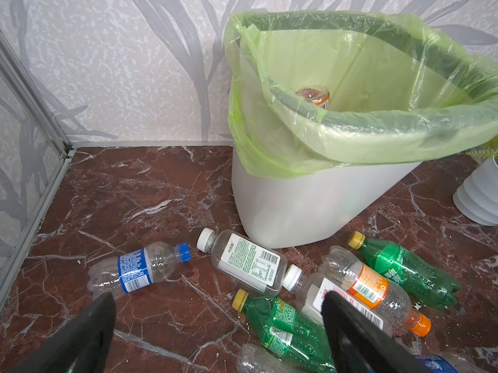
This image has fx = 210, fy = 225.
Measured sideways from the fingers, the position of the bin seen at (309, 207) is 119mm right.
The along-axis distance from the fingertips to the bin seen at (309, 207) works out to 167mm.
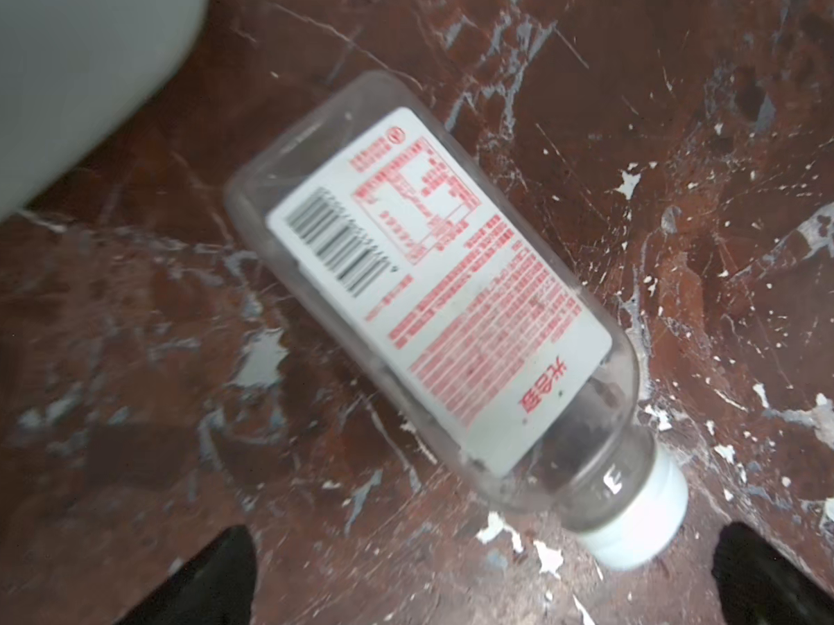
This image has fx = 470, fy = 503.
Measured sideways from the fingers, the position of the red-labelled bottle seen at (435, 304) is 12mm left.
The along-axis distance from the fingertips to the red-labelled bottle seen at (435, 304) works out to 52mm.
